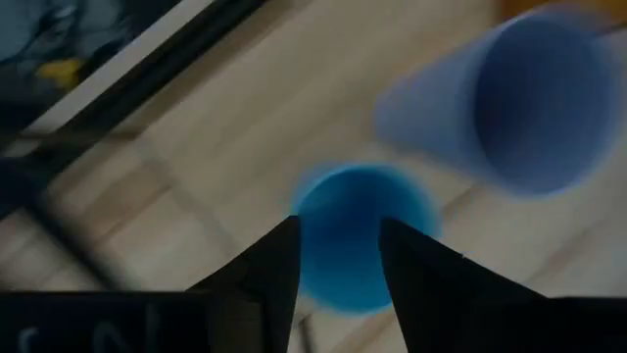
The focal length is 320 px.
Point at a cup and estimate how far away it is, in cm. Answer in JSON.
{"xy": [507, 109], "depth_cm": 17.8}
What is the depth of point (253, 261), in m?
0.072
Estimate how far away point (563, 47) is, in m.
0.136
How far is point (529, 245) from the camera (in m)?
0.338
